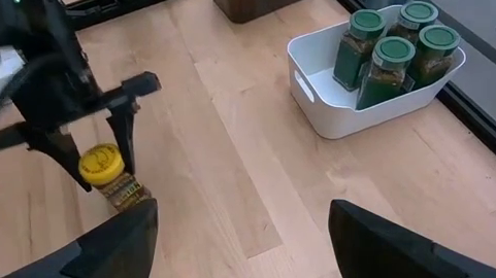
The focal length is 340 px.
### Picture-wise, does getting the lid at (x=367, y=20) to the yellow-lidded spice jar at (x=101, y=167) require moving it down or up?
Down.

### Is the lid too wide for fingers limited to a 2 cm opening?
Yes.

### Moving the yellow-lidded spice jar horizontally to reach the lid: right or left?
Right.

